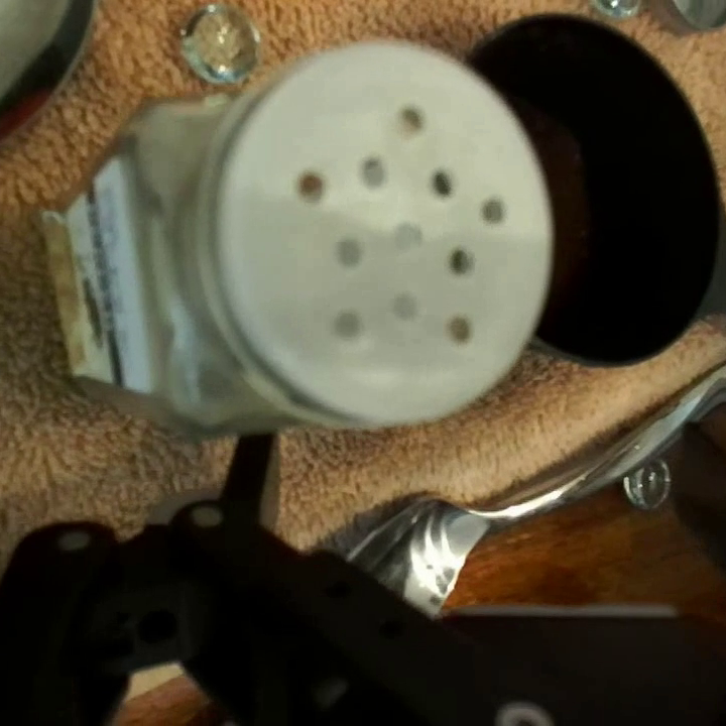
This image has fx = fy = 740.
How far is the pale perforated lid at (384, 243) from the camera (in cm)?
7.6
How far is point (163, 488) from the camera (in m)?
0.17
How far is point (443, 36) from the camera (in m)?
0.20
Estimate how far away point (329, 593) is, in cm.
9.0
